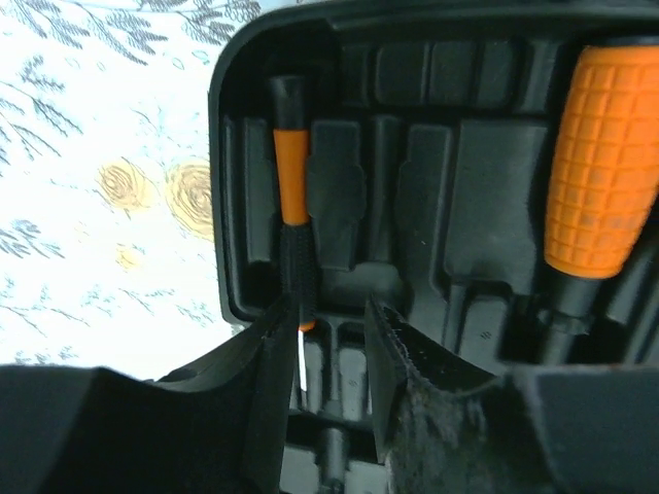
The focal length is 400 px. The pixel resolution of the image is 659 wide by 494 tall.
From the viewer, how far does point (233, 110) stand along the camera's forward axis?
126mm

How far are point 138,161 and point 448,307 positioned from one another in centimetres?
14.1

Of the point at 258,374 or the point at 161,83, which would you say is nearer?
the point at 258,374

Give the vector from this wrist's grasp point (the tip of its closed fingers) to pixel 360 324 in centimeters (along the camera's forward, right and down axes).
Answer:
(0.5, 1.1, 0.9)

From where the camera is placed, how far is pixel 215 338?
0.684 ft

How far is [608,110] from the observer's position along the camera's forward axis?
3.87 inches

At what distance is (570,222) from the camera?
11.3 cm

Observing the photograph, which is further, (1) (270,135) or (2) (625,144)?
(1) (270,135)

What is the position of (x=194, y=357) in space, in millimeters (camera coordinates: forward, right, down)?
(219, -76, 58)

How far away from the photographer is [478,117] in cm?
11.5

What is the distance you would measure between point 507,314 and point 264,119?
103 mm

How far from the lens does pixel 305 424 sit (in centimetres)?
19.7

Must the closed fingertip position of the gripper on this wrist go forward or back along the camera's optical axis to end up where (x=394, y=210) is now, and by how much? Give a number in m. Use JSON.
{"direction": "back", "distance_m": 0.023}

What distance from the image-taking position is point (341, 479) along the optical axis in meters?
0.207

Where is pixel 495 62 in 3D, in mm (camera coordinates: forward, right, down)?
(110, 45, -52)

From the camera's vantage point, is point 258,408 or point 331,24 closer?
point 258,408

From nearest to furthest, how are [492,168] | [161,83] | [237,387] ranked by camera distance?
[237,387] < [492,168] < [161,83]

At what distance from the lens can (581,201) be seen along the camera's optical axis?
109 millimetres

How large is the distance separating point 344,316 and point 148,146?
0.108 metres

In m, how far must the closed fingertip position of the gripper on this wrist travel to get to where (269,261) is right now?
0.028

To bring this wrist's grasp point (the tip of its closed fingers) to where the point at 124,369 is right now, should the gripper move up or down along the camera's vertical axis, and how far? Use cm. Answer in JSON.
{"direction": "down", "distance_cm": 5.2}

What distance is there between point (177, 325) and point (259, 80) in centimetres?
13.9

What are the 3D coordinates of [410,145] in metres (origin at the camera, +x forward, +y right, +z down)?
(0.116, 0.022, -0.031)

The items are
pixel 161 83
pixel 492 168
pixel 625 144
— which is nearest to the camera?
pixel 625 144

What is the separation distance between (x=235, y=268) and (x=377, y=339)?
68 mm

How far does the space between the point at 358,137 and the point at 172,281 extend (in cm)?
12.6

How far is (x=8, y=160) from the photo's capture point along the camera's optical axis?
0.189 m
